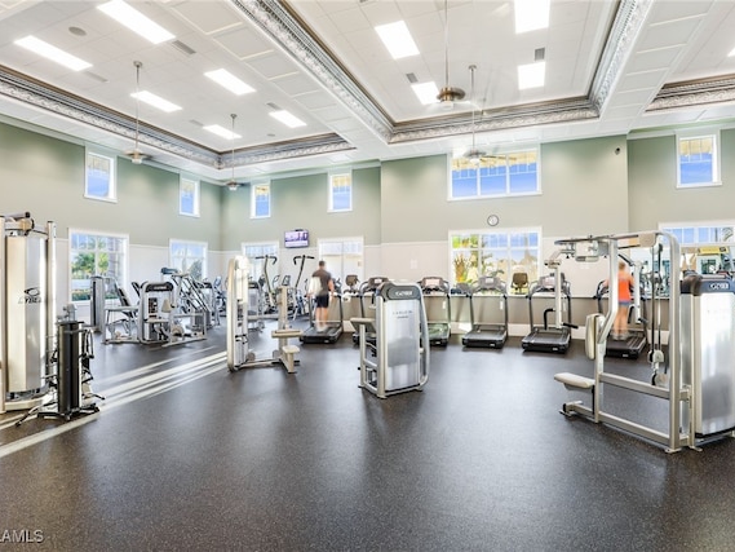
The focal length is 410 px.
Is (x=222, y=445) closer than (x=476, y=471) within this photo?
No

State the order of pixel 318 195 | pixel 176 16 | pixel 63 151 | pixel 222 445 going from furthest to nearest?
pixel 318 195
pixel 63 151
pixel 176 16
pixel 222 445

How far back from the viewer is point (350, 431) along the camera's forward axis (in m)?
3.59

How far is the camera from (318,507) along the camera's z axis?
241 centimetres

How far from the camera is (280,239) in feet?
44.5

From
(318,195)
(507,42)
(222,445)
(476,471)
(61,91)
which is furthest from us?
(318,195)

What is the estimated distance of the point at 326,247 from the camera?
12947 millimetres

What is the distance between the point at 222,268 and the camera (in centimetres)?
1451

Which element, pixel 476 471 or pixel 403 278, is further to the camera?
pixel 403 278

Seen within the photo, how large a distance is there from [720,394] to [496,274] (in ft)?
23.0

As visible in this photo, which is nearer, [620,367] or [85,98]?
[620,367]

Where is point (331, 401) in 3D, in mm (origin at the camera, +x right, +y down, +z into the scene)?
(-394, 1361, 4449)

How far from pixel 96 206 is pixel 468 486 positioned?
448 inches

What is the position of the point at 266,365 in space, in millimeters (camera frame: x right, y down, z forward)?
(-1520, 1345, 6177)

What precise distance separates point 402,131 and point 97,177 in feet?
26.0

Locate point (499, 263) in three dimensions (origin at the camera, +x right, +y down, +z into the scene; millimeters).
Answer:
(3310, -322, 10300)

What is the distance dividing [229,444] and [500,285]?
6.77m

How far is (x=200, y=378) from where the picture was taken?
18.3 ft

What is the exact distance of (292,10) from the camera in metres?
5.42

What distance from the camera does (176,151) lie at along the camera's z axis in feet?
35.2

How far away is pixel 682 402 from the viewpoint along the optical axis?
324 cm

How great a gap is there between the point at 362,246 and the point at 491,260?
3931 mm

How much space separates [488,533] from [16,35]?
852 cm
